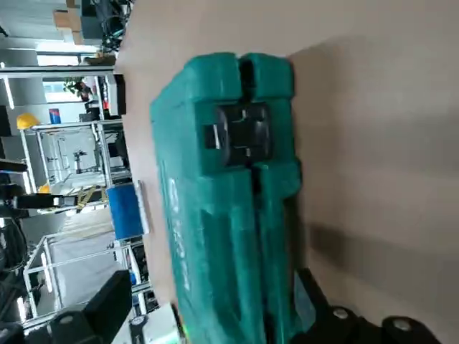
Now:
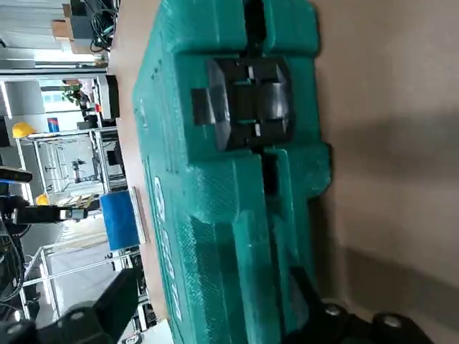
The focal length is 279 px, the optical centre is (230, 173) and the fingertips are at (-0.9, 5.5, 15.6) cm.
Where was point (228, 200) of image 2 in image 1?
[227, 199]
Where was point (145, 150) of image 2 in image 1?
[161, 156]
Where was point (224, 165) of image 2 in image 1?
[225, 176]
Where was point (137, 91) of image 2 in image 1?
[155, 108]
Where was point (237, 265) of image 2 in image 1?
[233, 243]
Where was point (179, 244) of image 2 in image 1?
[191, 229]
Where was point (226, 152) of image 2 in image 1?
[226, 167]
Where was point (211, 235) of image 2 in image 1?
[215, 222]
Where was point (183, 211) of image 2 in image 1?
[195, 206]
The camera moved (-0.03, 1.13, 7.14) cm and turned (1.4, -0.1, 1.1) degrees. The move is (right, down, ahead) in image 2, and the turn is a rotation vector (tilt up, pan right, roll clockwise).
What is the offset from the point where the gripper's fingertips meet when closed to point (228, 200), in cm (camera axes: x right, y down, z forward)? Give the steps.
In image 1: (227, 199)
Lens distortion: small
With the camera's turn undone = (227, 199) rotated by (-1.4, 0.1, -1.1) degrees = (228, 206)
Shift in y = 206 − 200 = 6 px, too small to triangulate
Depth ≈ 14.0 cm
Right of the camera = (x − centre x) × depth / focal length = (228 − 230) × 14.0 / 279 = -0.1 cm
Down from the camera = (y − centre y) × depth / focal length = (200 − 173) × 14.0 / 279 = 1.4 cm
Offset = (right, down, depth) − fingertips = (-0.1, 1.4, 14.0) − (-0.9, 5.5, 15.6) = (0.8, -4.1, -1.6) cm
Would closing now pinch that exact spot? no
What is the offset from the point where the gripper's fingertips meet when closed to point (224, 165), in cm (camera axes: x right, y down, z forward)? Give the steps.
In image 1: (225, 176)
Lens distortion: small
With the camera's turn undone = (225, 176) rotated by (-1.4, 0.1, -1.1) degrees = (226, 183)
Shift in y = 183 − 165 = 18 px
Pixels from centre = 183 − 173 = 10 px
Depth = (focal length × move down − pixels from centre × move ahead) / shift = (279 × 1.13 − 10 × 7.14) / 18 = (315.27 − 71.4) / 18 = 243.87 / 18 = 13.5 cm
Right of the camera = (x − centre x) × depth / focal length = (224 − 230) × 13.5 / 279 = -0.3 cm
Down from the camera = (y − centre y) × depth / focal length = (165 − 173) × 13.5 / 279 = -0.4 cm
Offset = (right, down, depth) − fingertips = (-0.3, -0.4, 13.5) − (-0.9, 5.5, 15.6) = (0.6, -5.9, -2.1) cm
Would closing now pinch that exact spot? no
